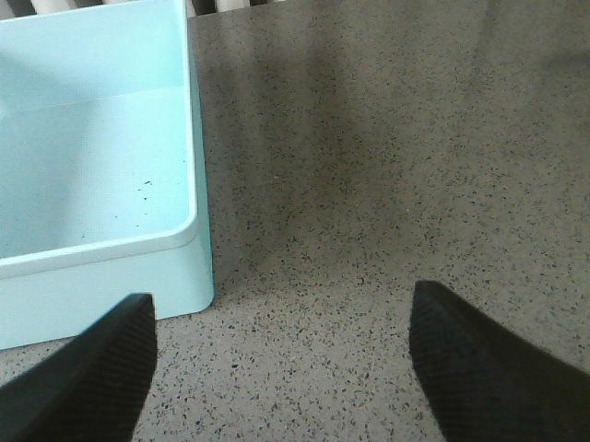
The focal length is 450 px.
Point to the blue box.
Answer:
(199, 183)

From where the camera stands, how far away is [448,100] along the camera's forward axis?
472 millimetres

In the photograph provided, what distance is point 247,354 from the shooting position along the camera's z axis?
11.90 inches

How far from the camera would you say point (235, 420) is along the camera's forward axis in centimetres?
27.5

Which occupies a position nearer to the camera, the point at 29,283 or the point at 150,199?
the point at 29,283

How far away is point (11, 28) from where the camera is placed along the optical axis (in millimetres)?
442

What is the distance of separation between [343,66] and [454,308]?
0.470 meters

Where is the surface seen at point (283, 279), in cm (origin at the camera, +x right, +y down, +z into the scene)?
(-0.9, 5.9, 34.0)

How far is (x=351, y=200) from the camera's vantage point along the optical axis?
1.277 feet

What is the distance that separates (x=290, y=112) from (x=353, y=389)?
29.1 cm

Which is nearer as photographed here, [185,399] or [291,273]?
[185,399]

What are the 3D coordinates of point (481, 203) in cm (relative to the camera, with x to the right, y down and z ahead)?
(15.4, 0.2, 37.7)

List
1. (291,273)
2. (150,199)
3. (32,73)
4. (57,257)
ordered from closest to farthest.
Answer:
(57,257) < (291,273) < (150,199) < (32,73)

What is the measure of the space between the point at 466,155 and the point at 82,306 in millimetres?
336

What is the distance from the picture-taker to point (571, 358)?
0.943 ft

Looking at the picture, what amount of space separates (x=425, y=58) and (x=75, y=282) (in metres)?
0.439

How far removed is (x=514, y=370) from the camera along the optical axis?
0.239ft

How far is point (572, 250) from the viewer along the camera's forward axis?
34.1 centimetres
